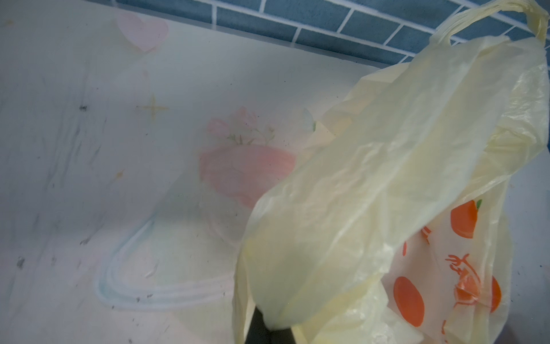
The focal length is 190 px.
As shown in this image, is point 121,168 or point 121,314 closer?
point 121,314

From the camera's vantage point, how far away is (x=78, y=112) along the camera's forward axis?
190 mm

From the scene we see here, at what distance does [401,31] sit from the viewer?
32.1cm

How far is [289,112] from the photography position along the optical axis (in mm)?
261

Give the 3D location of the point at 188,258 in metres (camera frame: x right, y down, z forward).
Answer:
(-0.079, 0.069, 0.189)

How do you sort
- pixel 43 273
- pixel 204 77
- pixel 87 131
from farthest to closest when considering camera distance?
pixel 204 77 > pixel 87 131 > pixel 43 273

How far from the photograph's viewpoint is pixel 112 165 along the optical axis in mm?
188

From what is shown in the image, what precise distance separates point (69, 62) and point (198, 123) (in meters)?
0.136

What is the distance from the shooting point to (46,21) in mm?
200

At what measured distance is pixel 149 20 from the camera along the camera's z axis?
0.232 m

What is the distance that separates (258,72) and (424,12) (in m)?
0.274

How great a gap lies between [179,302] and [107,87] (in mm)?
217

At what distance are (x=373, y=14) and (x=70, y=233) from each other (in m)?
0.449

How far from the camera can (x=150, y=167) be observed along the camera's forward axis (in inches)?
7.76

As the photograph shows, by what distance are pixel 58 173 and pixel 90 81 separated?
93mm

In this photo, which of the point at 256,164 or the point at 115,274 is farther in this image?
the point at 256,164

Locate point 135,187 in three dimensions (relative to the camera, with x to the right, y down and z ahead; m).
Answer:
(-0.132, 0.003, 0.189)

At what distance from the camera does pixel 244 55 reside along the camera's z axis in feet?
0.852

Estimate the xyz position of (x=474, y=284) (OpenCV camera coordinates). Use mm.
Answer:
(194, 88, 182)

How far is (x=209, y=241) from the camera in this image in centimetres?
19.7

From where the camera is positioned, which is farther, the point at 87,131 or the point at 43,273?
the point at 87,131

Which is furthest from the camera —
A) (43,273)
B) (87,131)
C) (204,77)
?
(204,77)

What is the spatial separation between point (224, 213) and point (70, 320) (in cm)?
14.5
